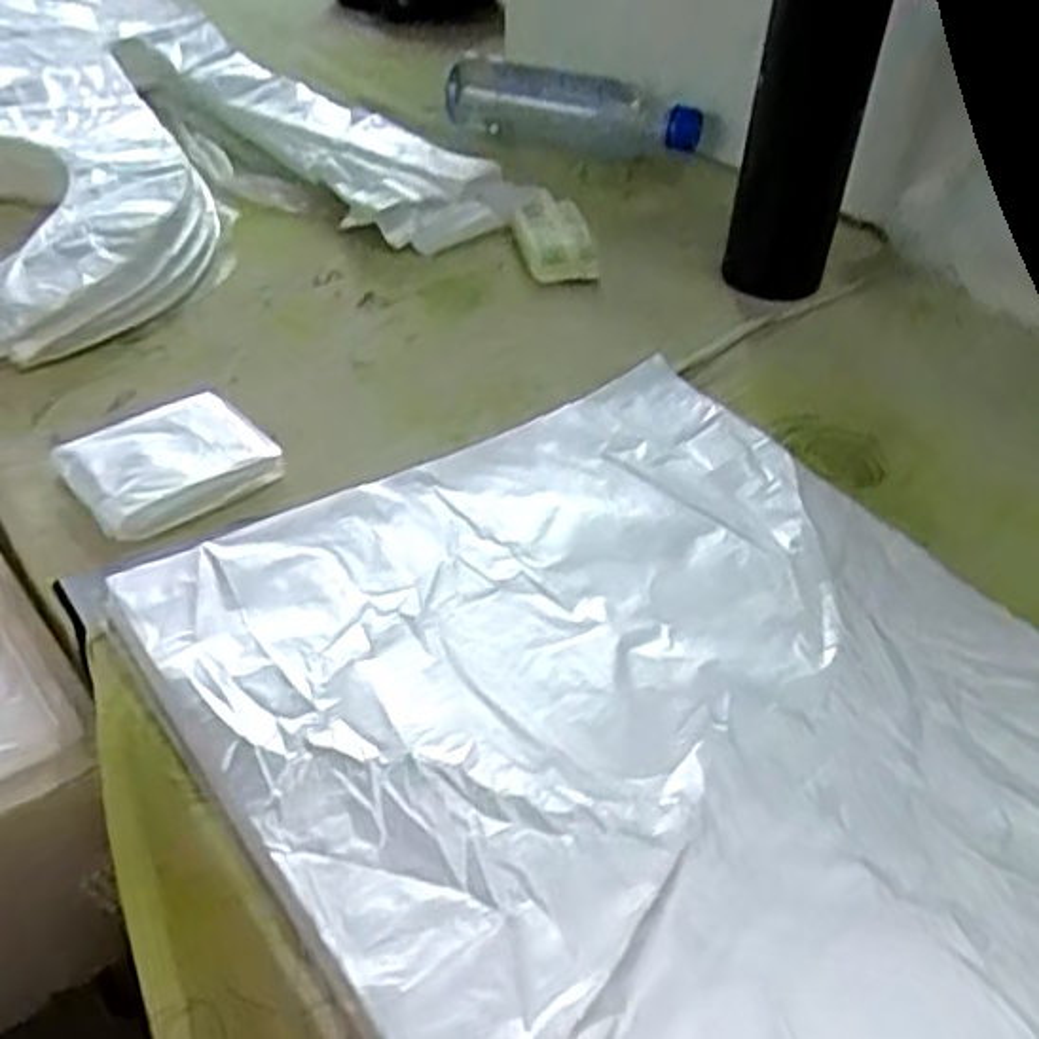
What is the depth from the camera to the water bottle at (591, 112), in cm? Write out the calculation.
Edges: (445, 83), (703, 135)
Real size parallel to the image plane ≈ 21.1 cm
Size in pixels = √((703 − 445)² + (135 − 83)²) = 263 px
Focal length ≈ 1090 px
Distance = focal length × real size / size in pixels = 1090 × 21.1 / 263 = 87.4 cm
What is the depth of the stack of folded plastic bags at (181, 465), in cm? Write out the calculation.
Edges: (78, 501), (262, 430)
Real size parallel to the image plane ≈ 9.2 cm
Size in pixels = √((262 − 78)² + (501 − 430)²) = 197 px
Distance = focal length × real size / size in pixels = 1090 × 9.2 / 197 = 50.9 cm
